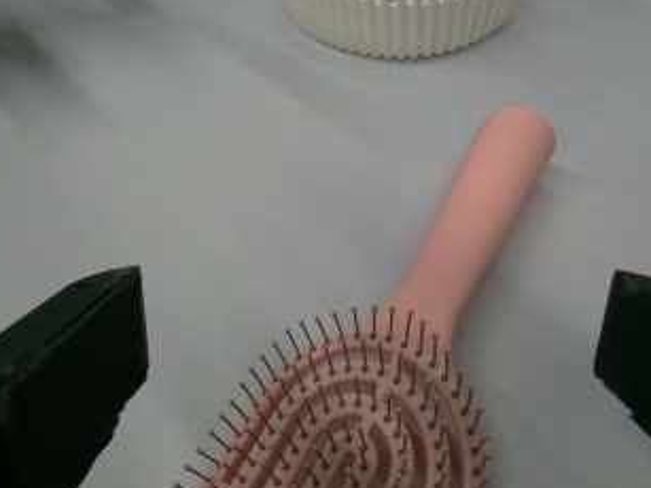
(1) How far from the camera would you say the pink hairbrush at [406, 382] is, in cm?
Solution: 13.1
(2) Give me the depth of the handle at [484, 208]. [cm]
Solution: 15.4
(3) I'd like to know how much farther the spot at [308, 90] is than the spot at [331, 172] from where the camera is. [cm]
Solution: 4.0
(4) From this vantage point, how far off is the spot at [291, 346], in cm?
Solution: 16.0
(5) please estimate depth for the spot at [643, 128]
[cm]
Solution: 20.3
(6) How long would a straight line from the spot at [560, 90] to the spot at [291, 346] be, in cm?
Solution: 18.1
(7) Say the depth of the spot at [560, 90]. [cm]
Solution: 22.5
